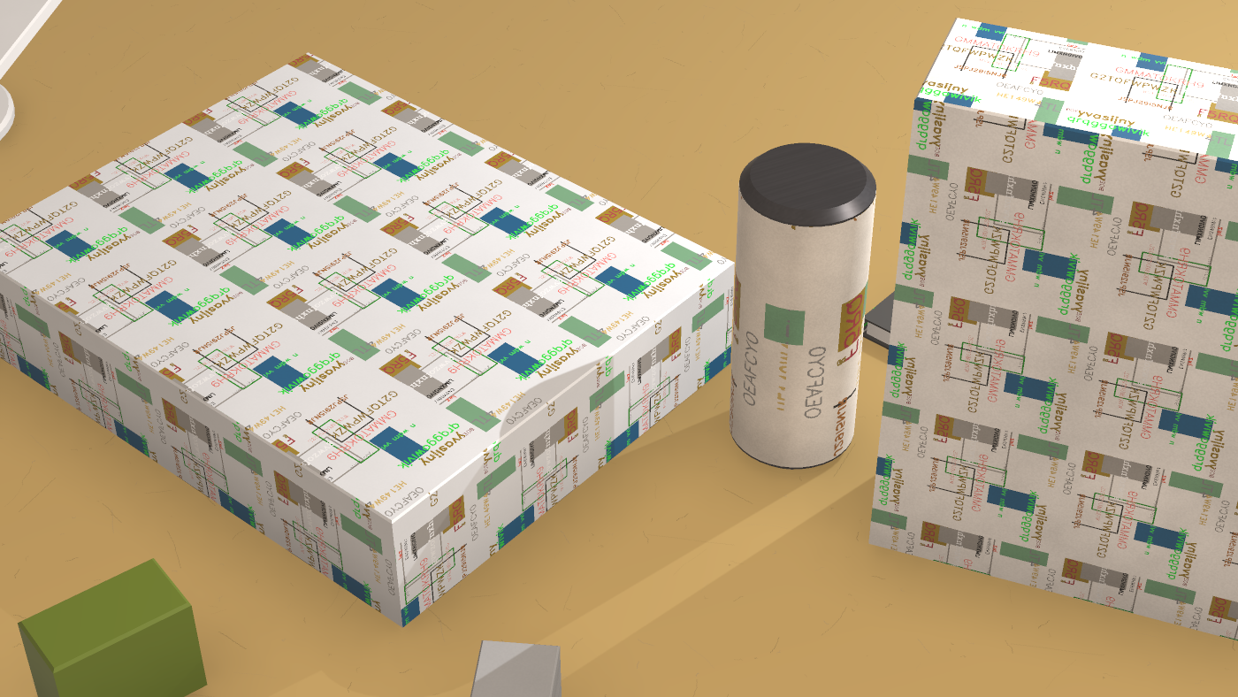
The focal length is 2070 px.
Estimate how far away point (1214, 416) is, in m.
0.730
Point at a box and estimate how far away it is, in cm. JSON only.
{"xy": [359, 325], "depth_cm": 85.0}
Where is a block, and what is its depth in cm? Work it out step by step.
Location: (117, 640)
Endpoints: (29, 666), (193, 620)
Apparent size = √((193 - 29)² + (666 - 620)²) = 170 px
Physical size ≈ 6.0 cm
Distance = focal length × physical size / apparent size = 2070 × 6.0 / 170 = 73.1 cm
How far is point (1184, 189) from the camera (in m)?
0.679
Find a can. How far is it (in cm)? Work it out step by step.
Location: (799, 303)
Endpoints: (796, 469), (809, 143)
Apparent size = √((809 - 796)² + (469 - 143)²) = 326 px
Physical size ≈ 13.9 cm
Distance = focal length × physical size / apparent size = 2070 × 13.9 / 326 = 88.3 cm
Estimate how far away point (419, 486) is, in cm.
77.6
